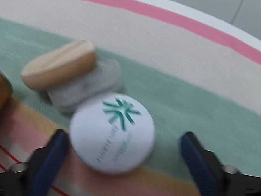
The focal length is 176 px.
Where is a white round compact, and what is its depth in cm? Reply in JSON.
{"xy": [113, 137], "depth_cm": 10.7}
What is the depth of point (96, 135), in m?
0.107
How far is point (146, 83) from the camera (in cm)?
15.2
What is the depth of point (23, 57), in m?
0.164
